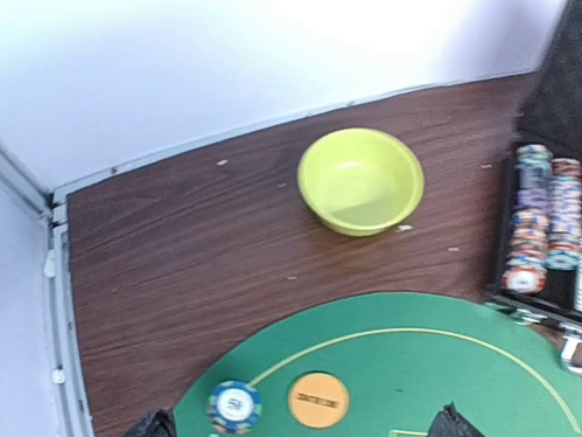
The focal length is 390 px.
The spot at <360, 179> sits 0.407 m from the camera.
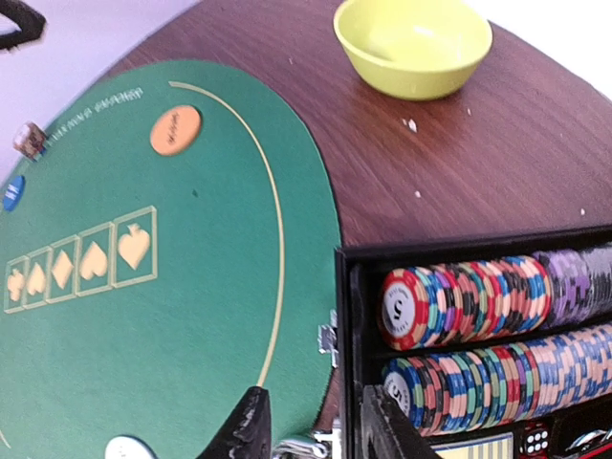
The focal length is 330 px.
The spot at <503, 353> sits 0.122 m from the camera.
